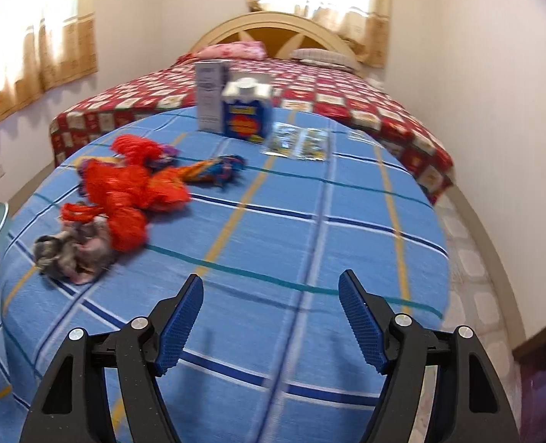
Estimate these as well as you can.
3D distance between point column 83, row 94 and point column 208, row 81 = 215.9 cm
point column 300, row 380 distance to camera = 11.3 cm
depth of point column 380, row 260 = 18.9 cm
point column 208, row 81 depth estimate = 32.9 cm
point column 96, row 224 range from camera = 16.5 cm
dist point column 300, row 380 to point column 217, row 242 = 13.1 cm
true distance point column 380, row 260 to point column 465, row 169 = 177.2 cm
